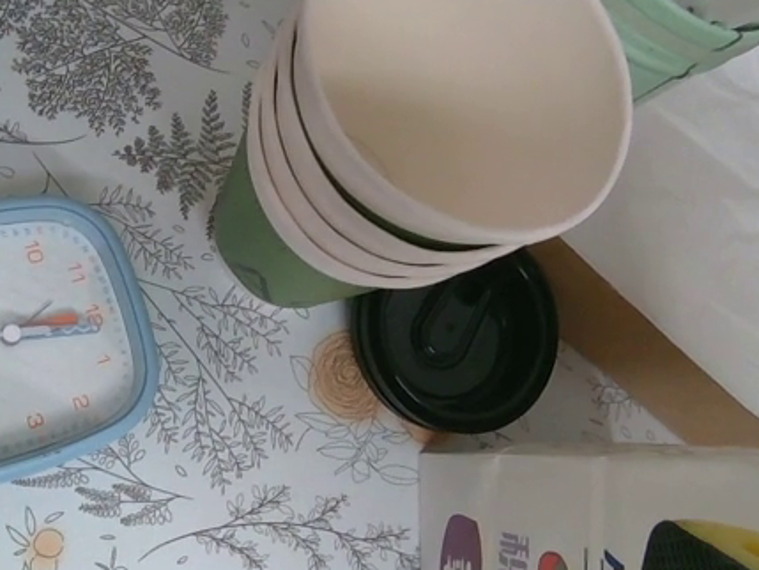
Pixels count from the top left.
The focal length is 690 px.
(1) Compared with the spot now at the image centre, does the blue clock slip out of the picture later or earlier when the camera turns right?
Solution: earlier
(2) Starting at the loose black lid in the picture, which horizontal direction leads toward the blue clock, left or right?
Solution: left
